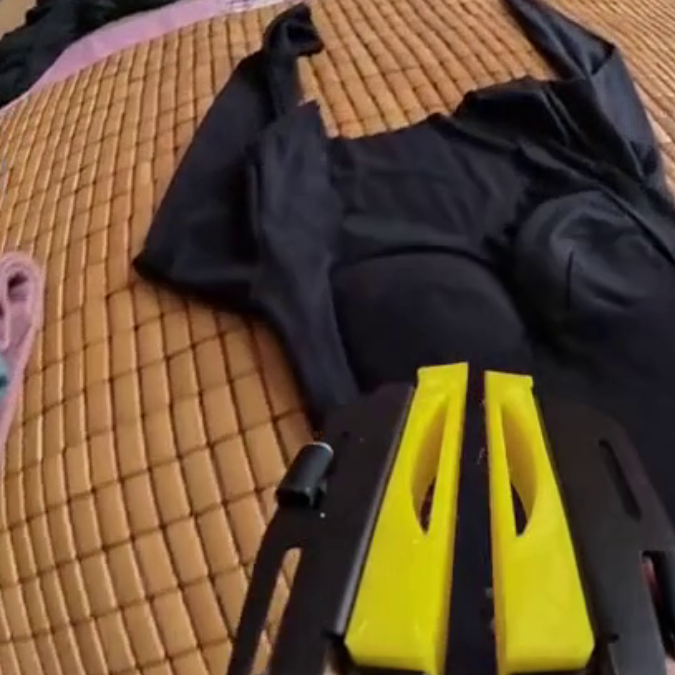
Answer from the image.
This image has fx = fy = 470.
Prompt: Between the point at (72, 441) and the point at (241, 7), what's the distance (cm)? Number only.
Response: 66

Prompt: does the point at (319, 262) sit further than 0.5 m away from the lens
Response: nope

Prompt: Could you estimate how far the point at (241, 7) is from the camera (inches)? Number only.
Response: 25

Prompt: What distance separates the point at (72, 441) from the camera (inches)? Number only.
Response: 13

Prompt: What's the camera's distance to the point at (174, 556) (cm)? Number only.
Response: 28

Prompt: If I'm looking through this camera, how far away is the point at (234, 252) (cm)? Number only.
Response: 36

